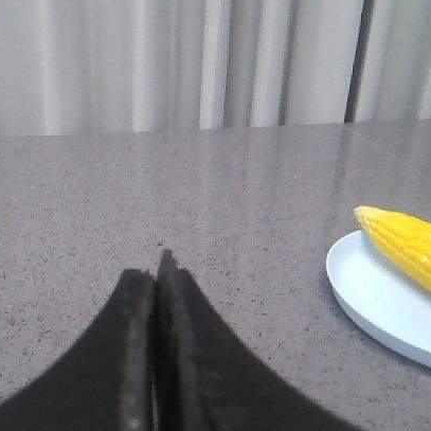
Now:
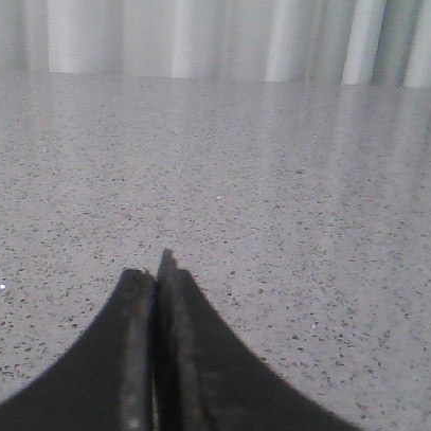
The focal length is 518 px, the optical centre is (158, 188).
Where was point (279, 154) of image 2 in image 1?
[142, 224]
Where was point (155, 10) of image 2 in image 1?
[22, 73]
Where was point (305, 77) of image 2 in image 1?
[168, 123]
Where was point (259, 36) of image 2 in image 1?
[123, 91]
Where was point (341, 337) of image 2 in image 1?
hidden
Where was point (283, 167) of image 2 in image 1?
[146, 240]
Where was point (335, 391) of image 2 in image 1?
out of view
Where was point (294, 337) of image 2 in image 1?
hidden
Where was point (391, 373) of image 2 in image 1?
out of view
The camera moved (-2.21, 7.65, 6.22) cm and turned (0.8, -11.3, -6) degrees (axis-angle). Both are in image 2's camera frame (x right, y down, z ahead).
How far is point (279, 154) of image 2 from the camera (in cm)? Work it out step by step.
In image 1: (142, 224)
Lens distortion: small
Without the rotation = (142, 224) rotated by (-0.8, 11.3, 6) degrees = (241, 235)
Parallax in y = 235 − 154 = 81 px
Pixels from centre = 235 − 188 = 47 px
Depth = (focal length × move down − pixels from centre × move ahead) ÷ parallax = (518 × 7.65 − 47 × 6.22) ÷ 81 = (3962.7 − 292.34) ÷ 81 = 3670.36 ÷ 81 = 45.3 cm
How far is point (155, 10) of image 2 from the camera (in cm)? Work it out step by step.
In image 1: (22, 73)
Lens distortion: small
Without the rotation = (22, 73) rotated by (-0.8, 11.3, 6) degrees = (139, 76)
Parallax in y = 76 − 10 = 66 px
Pixels from centre = 76 − 188 = -112 px
Depth = (focal length × move down − pixels from centre × move ahead) ÷ parallax = (518 × 7.65 − (-112) × 6.22) ÷ 66 = (3962.7 − (-696.64)) ÷ 66 = 4659.34 ÷ 66 = 70.6 cm
